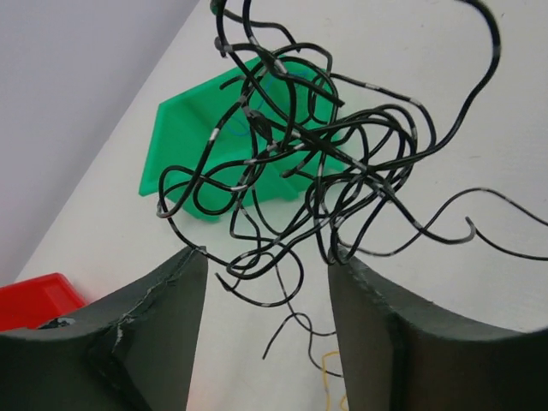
Say the depth of point (238, 27). Measure in metres. Just the number. 0.573
what is distance of point (436, 233) to the camera
Measure in metres. Just the number. 0.276
What's the camera's distance to point (457, 49) (metres)? Just the number. 0.351
Point (503, 307) and point (21, 205): how much farther off is the second one (metres)? Just the number. 0.309
Is point (32, 201) at less than 0.3 m from the camera? (yes/no) no
